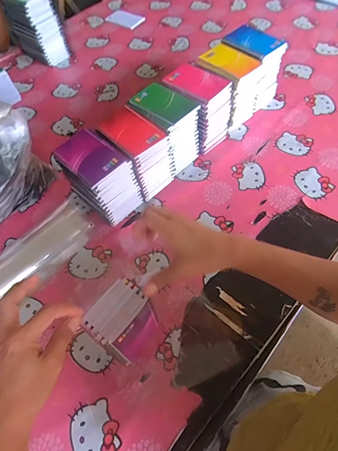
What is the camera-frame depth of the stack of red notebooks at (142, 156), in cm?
67.4
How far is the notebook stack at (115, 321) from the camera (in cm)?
49.9
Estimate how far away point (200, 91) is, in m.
0.69
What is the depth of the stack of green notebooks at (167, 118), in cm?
71.3
